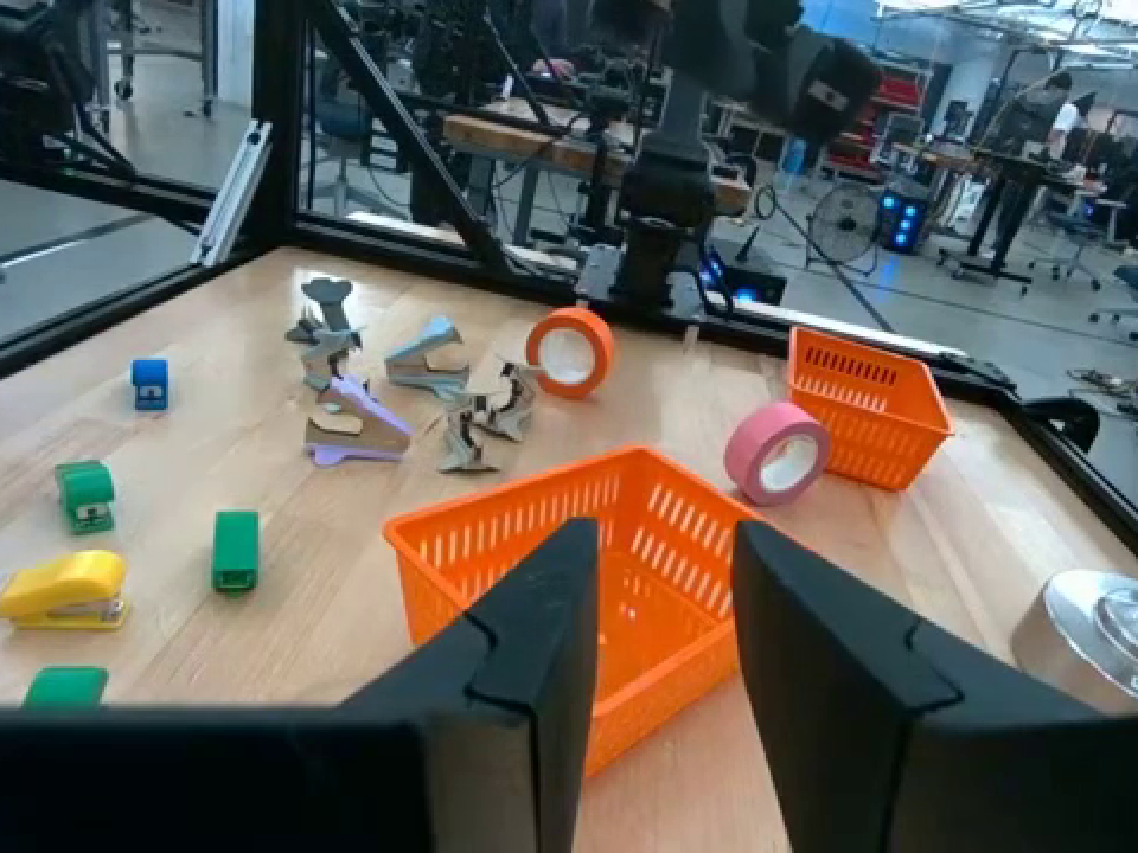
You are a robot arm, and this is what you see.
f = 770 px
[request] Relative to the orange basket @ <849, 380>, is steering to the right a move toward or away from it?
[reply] Toward
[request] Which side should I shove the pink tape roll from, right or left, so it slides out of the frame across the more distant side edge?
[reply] Right
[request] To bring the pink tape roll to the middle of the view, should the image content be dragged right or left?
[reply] Left
